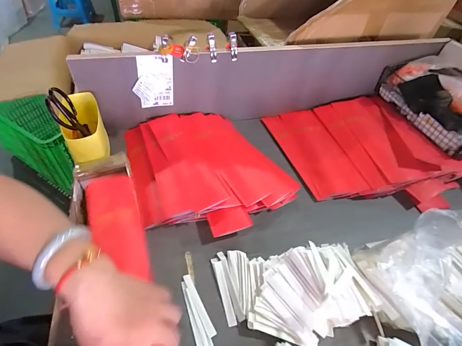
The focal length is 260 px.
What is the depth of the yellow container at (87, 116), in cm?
54.6
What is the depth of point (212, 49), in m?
0.561
